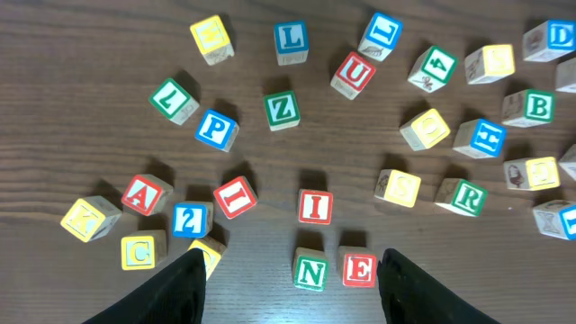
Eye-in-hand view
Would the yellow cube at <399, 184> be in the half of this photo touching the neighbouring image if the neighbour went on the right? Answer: yes
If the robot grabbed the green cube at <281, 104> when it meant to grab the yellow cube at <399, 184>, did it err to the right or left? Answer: left
